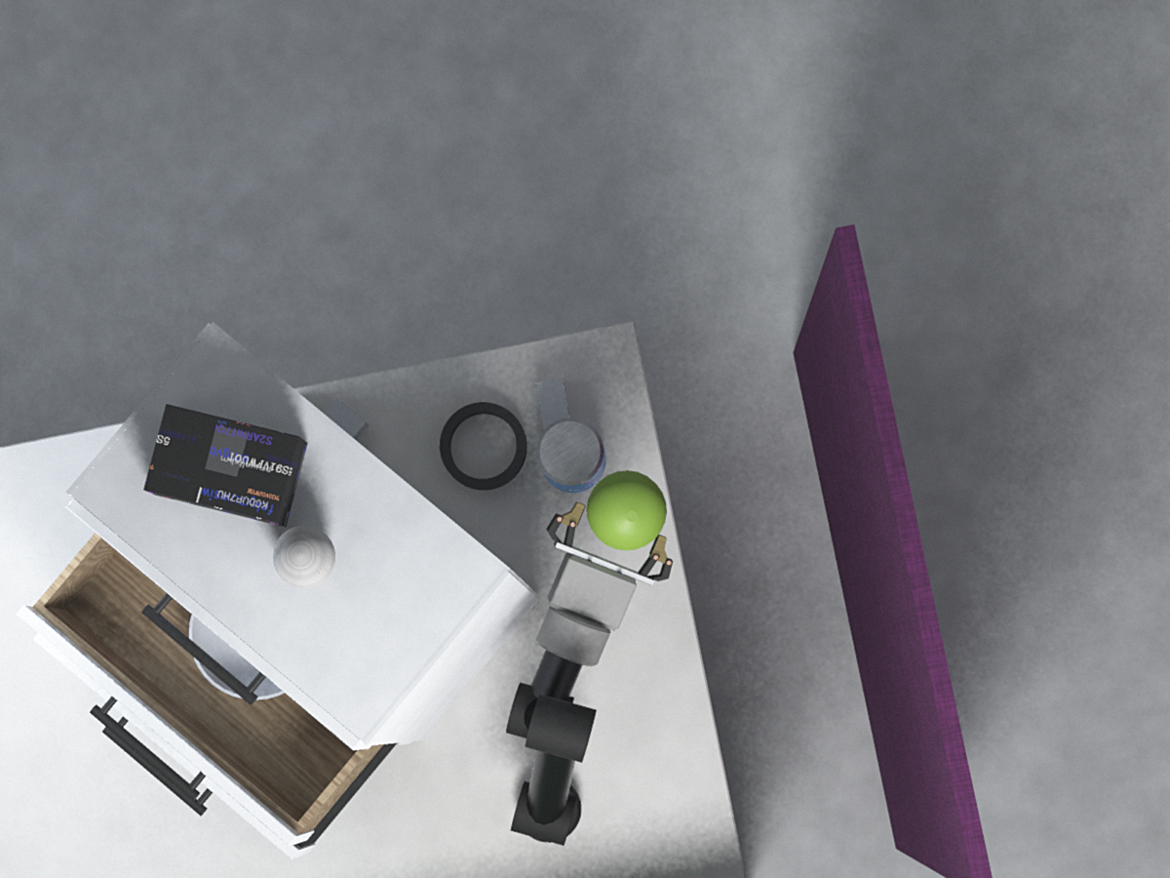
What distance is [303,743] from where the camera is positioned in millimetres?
2719

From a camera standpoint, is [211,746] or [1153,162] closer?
[211,746]

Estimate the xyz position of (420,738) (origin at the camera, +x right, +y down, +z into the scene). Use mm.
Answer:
(-181, 330, 2951)

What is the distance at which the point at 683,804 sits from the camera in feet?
9.794

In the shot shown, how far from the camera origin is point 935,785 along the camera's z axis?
113.20 inches

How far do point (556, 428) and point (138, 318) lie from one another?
1.013m

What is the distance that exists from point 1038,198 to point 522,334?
0.741m

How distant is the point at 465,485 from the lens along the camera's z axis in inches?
118.52

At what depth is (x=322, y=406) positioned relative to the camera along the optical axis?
3.044 meters

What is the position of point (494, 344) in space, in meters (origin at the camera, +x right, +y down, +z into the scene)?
(-0.125, -0.131, 3.711)

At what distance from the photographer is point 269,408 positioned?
2477 mm

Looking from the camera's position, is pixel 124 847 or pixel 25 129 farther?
pixel 25 129

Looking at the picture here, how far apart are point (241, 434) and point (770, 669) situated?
1397 mm

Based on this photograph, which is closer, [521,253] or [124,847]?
[124,847]

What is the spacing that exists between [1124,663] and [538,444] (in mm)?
1104

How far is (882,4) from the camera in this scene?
374.4cm

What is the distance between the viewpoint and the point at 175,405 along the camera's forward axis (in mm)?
2480

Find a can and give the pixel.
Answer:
[571, 455]
